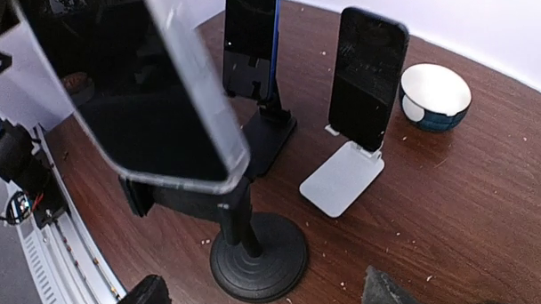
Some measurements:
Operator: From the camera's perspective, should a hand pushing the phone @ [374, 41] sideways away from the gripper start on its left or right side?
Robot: Left
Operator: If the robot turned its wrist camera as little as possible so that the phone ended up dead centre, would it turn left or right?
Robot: Right
